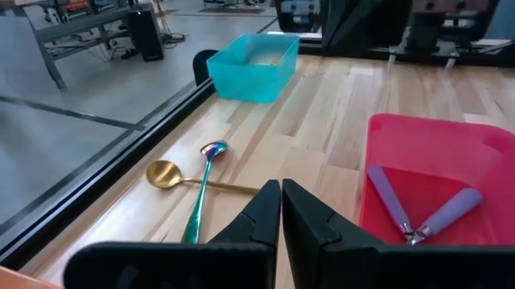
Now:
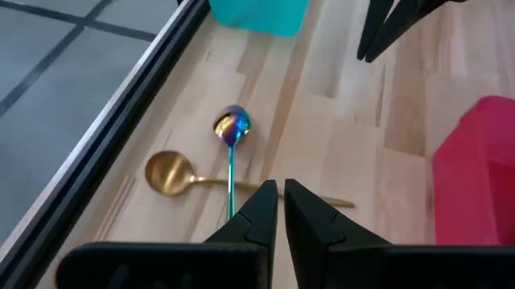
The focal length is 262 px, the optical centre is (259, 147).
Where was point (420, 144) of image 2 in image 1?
[356, 163]
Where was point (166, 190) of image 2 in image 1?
[157, 182]
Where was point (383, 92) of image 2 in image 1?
[331, 133]
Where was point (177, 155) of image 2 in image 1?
[171, 163]
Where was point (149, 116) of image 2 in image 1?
[159, 146]
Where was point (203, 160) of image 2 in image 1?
[190, 169]
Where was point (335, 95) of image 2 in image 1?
[295, 135]
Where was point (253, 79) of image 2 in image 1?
[236, 127]
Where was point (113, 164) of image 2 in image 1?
[126, 172]
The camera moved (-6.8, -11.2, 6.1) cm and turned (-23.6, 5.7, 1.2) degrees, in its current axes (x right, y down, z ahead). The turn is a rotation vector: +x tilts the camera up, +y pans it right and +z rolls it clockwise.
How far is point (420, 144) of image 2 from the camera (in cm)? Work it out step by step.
Same point in image 1: (356, 163)
Lens distortion: small
Without the rotation = (356, 163) rotated by (23.6, -5.7, -1.2) degrees = (331, 50)
Disparity in y = 50 - 144 = -94 px
Pixels from centre = 50 - 147 = -97 px
Depth = (focal length × move down - pixels from centre × move ahead) / disparity = (262 × (-11.2) - (-97) × 6.1) / (-94) = (-2934.4 - (-591.7)) / (-94) = -2342.7 / (-94) = 24.9 cm
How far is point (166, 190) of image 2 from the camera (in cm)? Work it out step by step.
Same point in image 1: (157, 182)
Lens distortion: small
Without the rotation = (157, 182) rotated by (23.6, -5.7, -1.2) degrees = (121, 74)
Disparity in y = 74 - 190 = -116 px
Pixels from centre = 74 - 147 = -73 px
Depth = (focal length × move down - pixels from centre × move ahead) / disparity = (262 × (-11.2) - (-73) × 6.1) / (-116) = (-2934.4 - (-445.3)) / (-116) = -2489.1 / (-116) = 21.5 cm
